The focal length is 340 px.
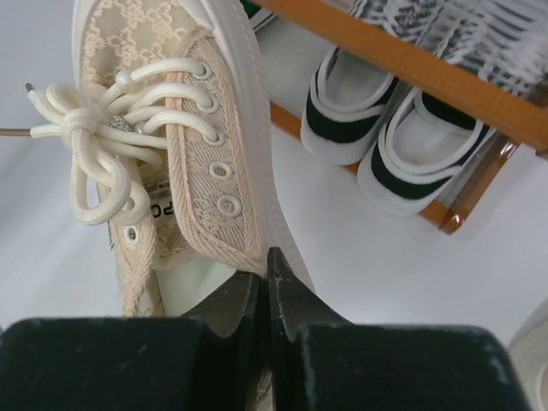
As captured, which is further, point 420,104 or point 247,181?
point 420,104

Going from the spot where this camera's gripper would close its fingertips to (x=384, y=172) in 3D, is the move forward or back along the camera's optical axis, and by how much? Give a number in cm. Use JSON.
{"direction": "forward", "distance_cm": 12.6}

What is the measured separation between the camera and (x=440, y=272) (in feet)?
1.103

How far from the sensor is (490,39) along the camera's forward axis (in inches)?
10.56

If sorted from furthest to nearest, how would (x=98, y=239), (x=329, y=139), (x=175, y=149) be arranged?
(x=98, y=239)
(x=329, y=139)
(x=175, y=149)

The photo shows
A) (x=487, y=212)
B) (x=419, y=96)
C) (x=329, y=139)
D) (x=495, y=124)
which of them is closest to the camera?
(x=495, y=124)

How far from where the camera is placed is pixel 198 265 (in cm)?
14.1

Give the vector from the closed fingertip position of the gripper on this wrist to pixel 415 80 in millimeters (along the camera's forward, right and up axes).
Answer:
(67, 96, 103)

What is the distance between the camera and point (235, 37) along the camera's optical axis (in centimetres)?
15.0

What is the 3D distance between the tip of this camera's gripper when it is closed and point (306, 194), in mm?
231

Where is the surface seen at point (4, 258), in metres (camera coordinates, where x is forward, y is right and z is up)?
(0.439, -0.357, -0.066)

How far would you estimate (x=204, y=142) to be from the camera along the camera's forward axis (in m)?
0.130

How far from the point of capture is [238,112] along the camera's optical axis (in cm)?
14.0

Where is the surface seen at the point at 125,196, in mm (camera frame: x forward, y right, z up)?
(127, -56, 5)

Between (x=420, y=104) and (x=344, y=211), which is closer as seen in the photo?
(x=420, y=104)

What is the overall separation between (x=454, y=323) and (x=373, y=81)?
24.3 cm

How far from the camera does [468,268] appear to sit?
33.2cm

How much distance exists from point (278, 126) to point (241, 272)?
0.993 ft

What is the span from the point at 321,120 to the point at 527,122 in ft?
0.477

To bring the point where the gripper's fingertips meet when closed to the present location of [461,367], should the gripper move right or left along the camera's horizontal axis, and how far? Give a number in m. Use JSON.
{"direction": "right", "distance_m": 0.021}

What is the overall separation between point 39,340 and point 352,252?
342 mm

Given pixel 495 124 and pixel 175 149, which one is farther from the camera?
pixel 495 124

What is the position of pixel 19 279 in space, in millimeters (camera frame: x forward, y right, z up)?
(431, -331, -92)

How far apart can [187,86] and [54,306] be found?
16.04 inches

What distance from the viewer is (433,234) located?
13.49 inches

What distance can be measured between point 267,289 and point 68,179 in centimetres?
43.8

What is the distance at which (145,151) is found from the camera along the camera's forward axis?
143mm
